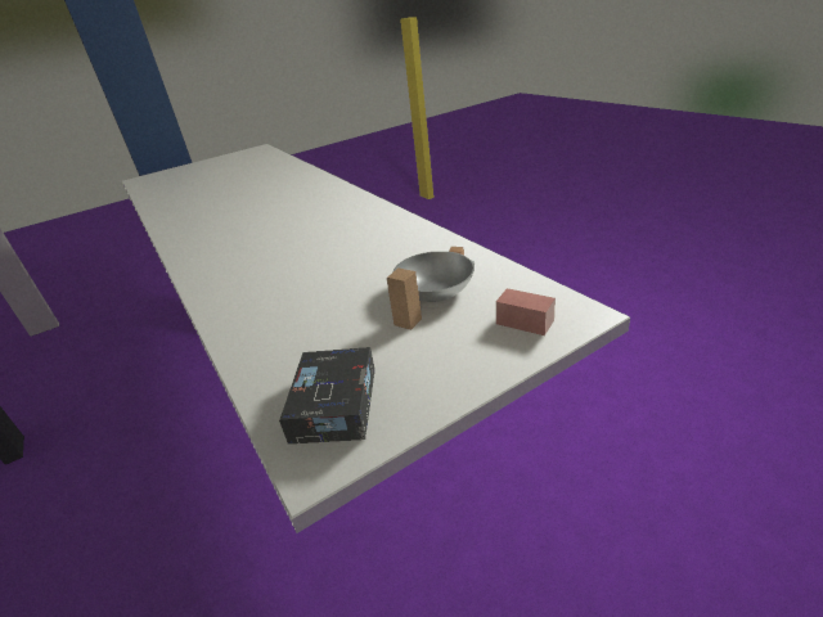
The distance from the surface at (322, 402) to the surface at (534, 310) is 13.7 in.
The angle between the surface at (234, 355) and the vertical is 90°.
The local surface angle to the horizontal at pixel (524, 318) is 90°.
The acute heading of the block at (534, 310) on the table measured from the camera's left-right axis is 32°.
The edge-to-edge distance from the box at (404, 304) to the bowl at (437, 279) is 0.5 in.
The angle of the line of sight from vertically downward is 57°.
